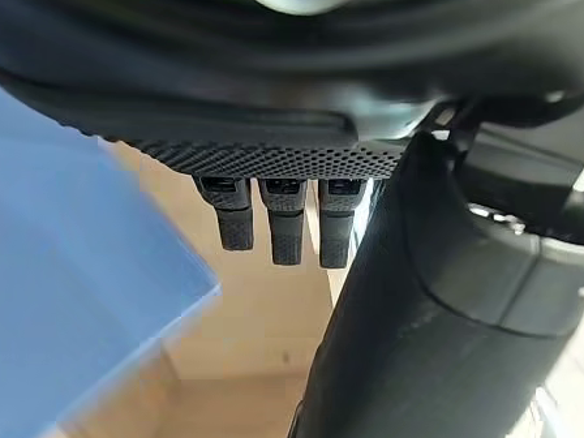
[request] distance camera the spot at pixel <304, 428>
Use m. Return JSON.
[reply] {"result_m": 0.07}
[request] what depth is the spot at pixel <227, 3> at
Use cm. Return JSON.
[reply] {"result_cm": 4}
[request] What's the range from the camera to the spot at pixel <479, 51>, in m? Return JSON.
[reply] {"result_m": 0.05}
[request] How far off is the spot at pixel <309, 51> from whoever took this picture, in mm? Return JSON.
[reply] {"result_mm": 47}
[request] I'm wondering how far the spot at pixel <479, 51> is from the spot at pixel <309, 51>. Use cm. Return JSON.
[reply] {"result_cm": 2}
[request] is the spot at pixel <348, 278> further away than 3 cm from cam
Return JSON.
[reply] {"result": true}
